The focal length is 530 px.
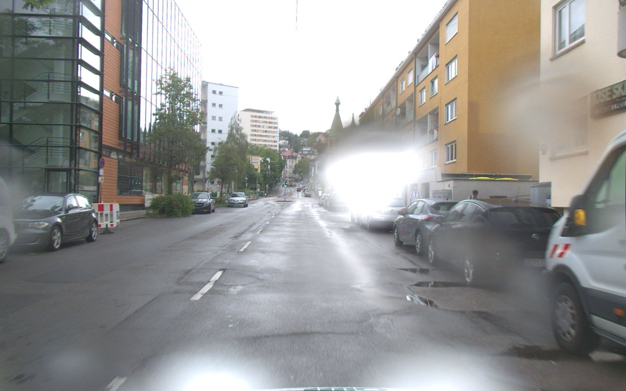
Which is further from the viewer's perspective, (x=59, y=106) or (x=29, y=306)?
(x=59, y=106)

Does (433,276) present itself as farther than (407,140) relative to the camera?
No

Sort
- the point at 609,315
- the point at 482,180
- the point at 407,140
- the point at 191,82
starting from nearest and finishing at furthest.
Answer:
the point at 609,315
the point at 482,180
the point at 191,82
the point at 407,140

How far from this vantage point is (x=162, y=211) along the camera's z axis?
31.1 m

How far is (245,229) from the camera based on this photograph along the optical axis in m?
19.4

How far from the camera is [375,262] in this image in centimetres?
1147

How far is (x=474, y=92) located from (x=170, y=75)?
1927 centimetres

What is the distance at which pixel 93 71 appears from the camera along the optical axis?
97.1 feet

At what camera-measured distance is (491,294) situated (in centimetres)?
805

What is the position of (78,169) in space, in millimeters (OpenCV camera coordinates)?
(-12246, -1109, 26872)

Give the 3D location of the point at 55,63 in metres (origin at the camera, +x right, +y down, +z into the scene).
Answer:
(-13.76, -6.46, 27.55)

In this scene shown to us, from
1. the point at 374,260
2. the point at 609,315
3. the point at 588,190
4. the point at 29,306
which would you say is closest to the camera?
the point at 609,315

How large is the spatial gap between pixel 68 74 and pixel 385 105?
4457 centimetres

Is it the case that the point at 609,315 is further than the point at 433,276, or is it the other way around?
the point at 433,276

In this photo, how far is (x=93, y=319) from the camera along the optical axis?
6.15 m

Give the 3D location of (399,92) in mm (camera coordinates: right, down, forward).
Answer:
(8884, -10397, 57489)

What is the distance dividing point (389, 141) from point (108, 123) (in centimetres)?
4246

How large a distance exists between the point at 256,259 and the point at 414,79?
42.3m

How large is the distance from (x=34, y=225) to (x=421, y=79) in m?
39.7

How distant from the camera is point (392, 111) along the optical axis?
61.4 meters

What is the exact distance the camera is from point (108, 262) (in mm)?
10806

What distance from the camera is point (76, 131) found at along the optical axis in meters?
29.5

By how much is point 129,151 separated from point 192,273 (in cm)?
2776
